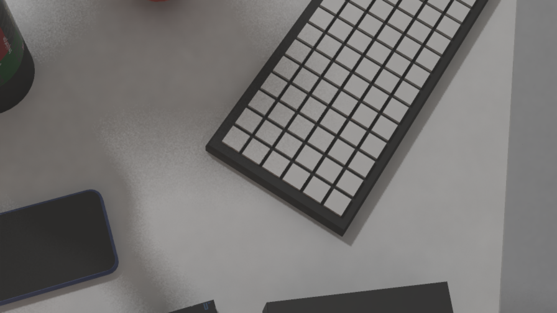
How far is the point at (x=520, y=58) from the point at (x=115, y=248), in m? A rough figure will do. approx. 1.14 metres
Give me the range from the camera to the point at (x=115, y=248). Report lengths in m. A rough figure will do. approx. 0.57 metres
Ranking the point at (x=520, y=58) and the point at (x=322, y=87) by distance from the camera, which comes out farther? the point at (x=520, y=58)
